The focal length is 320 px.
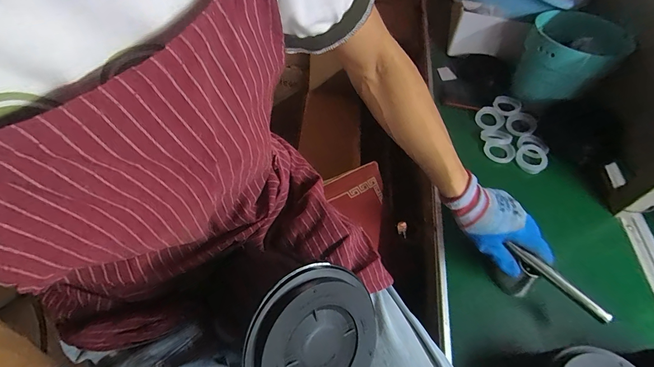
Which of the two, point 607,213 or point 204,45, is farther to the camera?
point 607,213

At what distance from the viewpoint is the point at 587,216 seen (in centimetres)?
61.4

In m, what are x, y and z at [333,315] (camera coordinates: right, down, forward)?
(0.006, 0.114, 0.278)

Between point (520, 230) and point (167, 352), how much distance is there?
0.46m

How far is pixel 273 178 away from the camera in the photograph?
39.5 centimetres

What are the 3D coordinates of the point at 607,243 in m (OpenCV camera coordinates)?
(0.500, 0.107, 0.577)

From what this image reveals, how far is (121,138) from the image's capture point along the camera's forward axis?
17.6cm

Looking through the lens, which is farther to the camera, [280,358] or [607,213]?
[607,213]

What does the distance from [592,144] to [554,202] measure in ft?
0.47

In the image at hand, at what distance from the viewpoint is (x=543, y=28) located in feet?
2.32

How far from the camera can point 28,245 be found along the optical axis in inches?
7.09

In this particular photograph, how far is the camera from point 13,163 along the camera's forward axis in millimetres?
156

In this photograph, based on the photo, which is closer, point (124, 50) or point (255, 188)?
point (124, 50)

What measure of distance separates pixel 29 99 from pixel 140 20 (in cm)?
6.8

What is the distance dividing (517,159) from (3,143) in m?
0.75

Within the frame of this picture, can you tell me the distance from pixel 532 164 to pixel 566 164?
0.10 m

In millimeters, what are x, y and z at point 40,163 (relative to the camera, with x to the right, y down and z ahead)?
(-144, -10, 163)

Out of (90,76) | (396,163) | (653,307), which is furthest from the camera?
(396,163)

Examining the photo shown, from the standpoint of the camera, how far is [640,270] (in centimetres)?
53.5

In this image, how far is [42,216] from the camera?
0.18 metres

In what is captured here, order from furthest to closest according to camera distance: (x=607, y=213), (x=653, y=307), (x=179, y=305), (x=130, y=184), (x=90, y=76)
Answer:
(x=607, y=213), (x=653, y=307), (x=179, y=305), (x=130, y=184), (x=90, y=76)

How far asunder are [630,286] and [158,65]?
2.376 feet

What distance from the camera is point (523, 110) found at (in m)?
0.74
